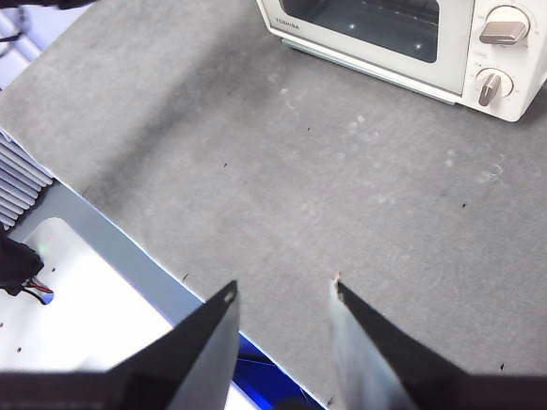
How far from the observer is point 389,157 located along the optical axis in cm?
50.9

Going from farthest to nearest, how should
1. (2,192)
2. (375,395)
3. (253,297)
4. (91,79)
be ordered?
(2,192) → (91,79) → (253,297) → (375,395)

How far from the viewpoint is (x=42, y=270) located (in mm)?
576

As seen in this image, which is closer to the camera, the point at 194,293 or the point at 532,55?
the point at 532,55

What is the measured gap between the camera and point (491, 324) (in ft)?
1.312

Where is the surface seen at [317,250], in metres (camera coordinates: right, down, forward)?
(0.051, 0.052, 0.484)

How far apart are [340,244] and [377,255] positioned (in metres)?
0.043

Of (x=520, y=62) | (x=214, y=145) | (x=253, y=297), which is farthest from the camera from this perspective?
(x=214, y=145)

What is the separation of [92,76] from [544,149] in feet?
2.231

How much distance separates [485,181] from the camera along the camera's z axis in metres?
0.462

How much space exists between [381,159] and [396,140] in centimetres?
3.1

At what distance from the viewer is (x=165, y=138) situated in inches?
24.69

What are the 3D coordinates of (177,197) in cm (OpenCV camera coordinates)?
(-12.9, -0.9, 57.4)

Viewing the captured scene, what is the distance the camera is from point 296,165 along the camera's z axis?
1.784ft

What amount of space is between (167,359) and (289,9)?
56.1cm

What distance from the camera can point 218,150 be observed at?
0.589m

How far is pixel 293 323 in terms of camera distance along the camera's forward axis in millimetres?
456

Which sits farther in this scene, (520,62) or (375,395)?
(520,62)

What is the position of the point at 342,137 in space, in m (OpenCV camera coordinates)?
(0.088, -0.086, 0.541)

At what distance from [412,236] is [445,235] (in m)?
0.034

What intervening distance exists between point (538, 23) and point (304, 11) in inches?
11.38

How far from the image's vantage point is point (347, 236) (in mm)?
481
